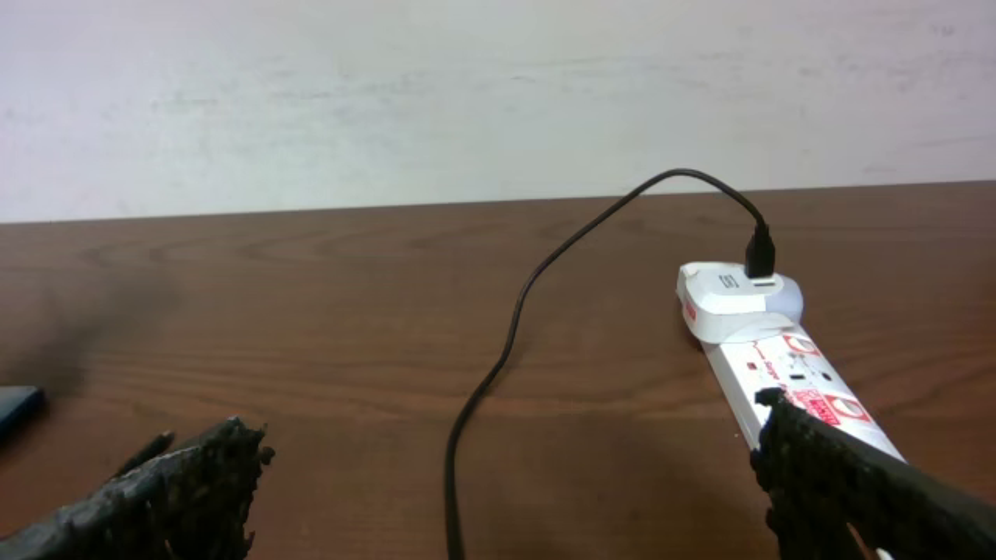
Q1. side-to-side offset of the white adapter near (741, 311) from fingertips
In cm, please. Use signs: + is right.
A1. 15.6

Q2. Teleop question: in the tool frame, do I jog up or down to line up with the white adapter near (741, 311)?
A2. down

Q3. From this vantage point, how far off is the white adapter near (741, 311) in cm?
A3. 32.0

